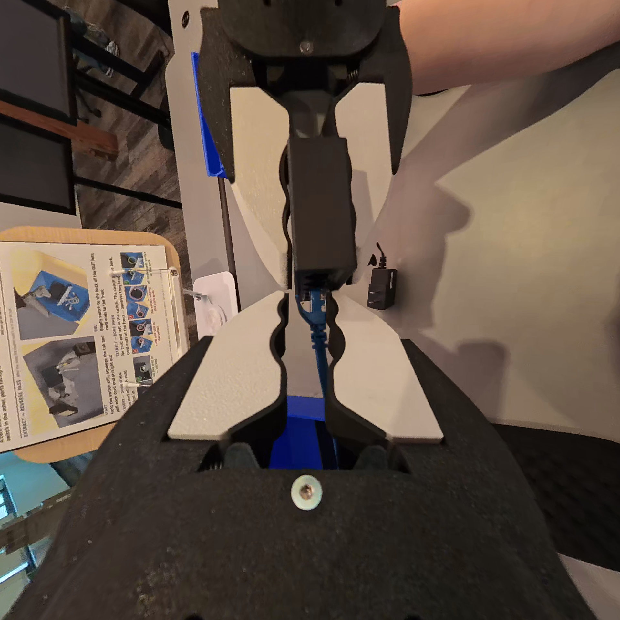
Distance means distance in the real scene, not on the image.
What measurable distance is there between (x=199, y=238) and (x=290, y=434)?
50.1 cm

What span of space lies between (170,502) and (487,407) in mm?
374

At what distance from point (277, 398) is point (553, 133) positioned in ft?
1.254

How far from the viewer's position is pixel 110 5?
236.7cm

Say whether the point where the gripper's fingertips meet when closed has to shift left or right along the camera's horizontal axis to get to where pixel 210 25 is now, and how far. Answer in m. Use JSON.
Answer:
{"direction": "left", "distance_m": 0.042}

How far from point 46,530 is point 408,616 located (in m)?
5.934

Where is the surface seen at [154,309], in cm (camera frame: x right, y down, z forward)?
(-26.7, -0.1, 44.8)

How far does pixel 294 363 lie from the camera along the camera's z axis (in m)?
0.496

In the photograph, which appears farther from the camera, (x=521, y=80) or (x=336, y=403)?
(x=521, y=80)

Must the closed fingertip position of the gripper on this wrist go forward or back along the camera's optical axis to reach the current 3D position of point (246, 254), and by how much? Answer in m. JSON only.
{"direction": "forward", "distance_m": 0.406}

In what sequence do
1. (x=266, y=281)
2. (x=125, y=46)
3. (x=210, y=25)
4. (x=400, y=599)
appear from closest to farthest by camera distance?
1. (x=400, y=599)
2. (x=210, y=25)
3. (x=266, y=281)
4. (x=125, y=46)

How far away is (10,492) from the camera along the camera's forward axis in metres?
4.437

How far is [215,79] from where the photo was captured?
0.115 meters

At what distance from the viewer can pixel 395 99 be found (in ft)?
0.400

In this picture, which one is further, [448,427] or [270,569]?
[448,427]

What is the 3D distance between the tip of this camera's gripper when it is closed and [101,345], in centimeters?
42.6

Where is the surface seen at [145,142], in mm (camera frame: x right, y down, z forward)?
(-1392, -1412, 2197)

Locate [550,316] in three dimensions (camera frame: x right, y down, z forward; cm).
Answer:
(25.8, 0.7, 27.9)

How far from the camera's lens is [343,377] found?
3.10 inches

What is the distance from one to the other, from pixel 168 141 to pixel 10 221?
2554 millimetres

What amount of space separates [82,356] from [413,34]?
54.9cm

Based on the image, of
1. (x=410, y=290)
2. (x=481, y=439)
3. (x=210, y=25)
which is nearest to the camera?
(x=481, y=439)

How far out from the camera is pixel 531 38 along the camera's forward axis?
0.202 metres

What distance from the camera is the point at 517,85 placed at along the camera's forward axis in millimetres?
279

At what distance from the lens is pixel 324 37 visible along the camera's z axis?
114 millimetres

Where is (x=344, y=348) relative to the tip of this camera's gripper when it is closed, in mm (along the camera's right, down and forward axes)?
(13, 21, -54)

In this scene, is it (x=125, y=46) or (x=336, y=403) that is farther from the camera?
(x=125, y=46)
